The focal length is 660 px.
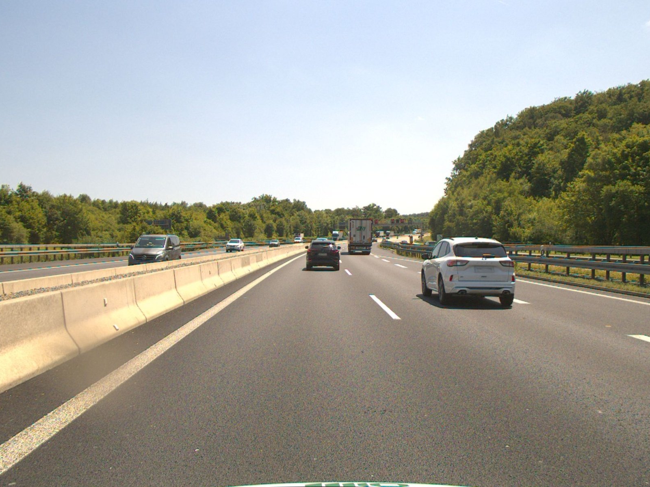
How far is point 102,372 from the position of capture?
7520 millimetres

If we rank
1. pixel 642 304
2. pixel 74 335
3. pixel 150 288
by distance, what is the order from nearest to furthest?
pixel 74 335 → pixel 150 288 → pixel 642 304

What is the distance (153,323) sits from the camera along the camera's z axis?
12109 mm

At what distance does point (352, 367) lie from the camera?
314 inches

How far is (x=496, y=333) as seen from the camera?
36.9ft

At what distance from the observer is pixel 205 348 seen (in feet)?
30.8

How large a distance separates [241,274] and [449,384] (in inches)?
842

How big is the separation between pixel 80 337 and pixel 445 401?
17.0ft

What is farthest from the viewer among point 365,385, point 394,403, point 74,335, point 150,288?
point 150,288

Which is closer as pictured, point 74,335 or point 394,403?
point 394,403

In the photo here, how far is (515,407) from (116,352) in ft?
20.0

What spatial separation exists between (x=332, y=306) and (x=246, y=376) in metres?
8.56

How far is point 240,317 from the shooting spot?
1317 cm

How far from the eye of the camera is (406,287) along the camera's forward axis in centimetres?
2232

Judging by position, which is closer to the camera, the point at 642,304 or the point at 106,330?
the point at 106,330

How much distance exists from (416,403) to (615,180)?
7751 centimetres

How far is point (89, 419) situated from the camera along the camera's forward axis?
556 centimetres

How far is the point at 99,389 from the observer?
6742 millimetres

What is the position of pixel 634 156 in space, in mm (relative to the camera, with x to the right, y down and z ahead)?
(35865, -9631, 76148)

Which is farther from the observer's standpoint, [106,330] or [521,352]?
[106,330]

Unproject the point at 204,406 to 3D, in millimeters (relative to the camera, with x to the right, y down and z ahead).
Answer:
(-1114, 1436, 6043)

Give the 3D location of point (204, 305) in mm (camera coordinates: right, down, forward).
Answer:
(-2867, 1404, 15614)

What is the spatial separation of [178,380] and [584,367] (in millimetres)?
4961
